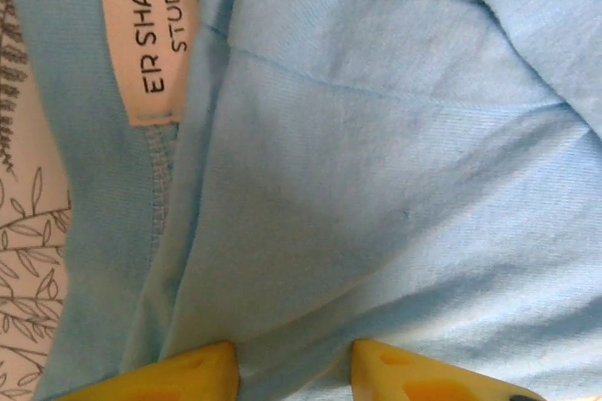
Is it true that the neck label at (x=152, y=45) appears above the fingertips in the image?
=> yes
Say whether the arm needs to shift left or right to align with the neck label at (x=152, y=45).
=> left
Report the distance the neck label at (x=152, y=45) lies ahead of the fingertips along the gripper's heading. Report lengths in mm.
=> 12 millimetres
